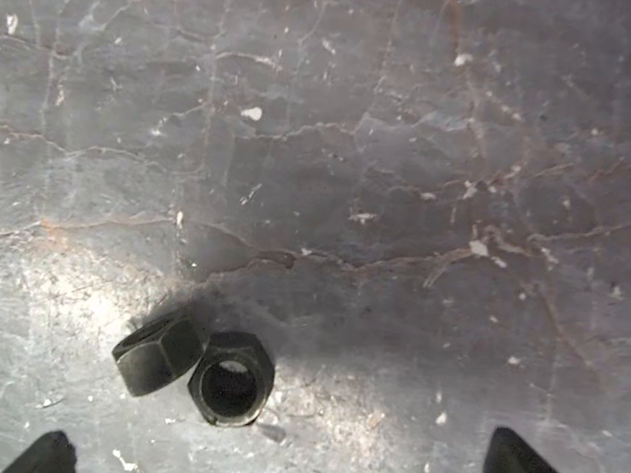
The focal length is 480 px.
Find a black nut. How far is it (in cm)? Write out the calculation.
Pixel: (231, 380)
Endpoints: (199, 363), (267, 396)
Size in pixels = √((267 − 199)² + (396 − 363)²) = 76 px
Physical size ≈ 2.0 cm
Distance = focal length × physical size / size in pixels = 480 × 2.0 / 76 = 12.6 cm
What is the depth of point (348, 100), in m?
0.132
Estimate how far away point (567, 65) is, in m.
0.129
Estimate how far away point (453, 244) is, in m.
0.134
